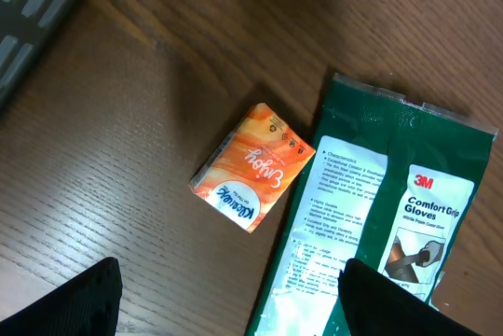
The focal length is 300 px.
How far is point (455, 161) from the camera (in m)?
0.225
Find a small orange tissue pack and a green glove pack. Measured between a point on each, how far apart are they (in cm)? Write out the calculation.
Small orange tissue pack: at (255, 163), depth ≈ 20.2 cm
Green glove pack: at (391, 176), depth ≈ 22.0 cm
Gap in the image plane ≈ 10.1 cm
Depth gap = 22.0 - 20.2 = 1.8 cm
Straight-line distance = √(gap in the image plane² + depth gap²) = √(10.1² + 1.8²) = 10.3 cm
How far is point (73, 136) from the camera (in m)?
0.203
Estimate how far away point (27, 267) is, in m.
0.211
